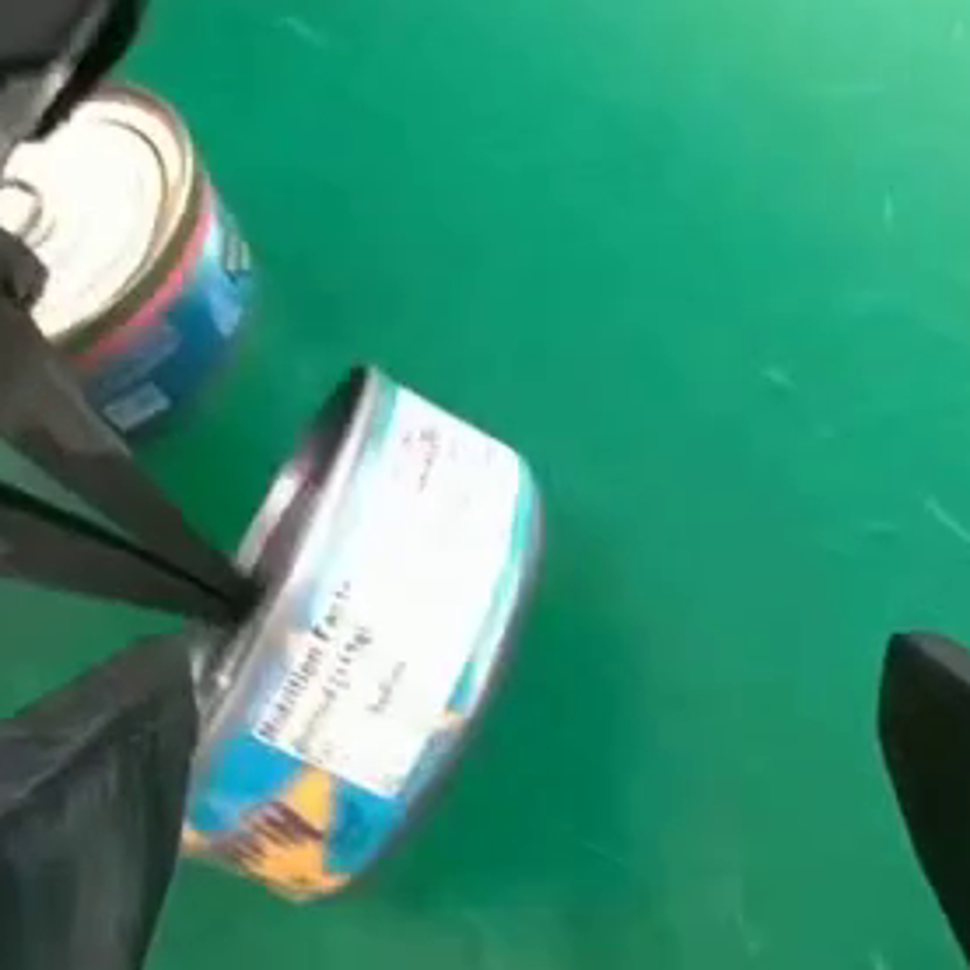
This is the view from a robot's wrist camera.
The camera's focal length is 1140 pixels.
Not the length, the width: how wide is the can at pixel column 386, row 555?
3.9 centimetres
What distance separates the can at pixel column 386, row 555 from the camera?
That's 17.8 centimetres.
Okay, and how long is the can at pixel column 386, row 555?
8.1 centimetres.
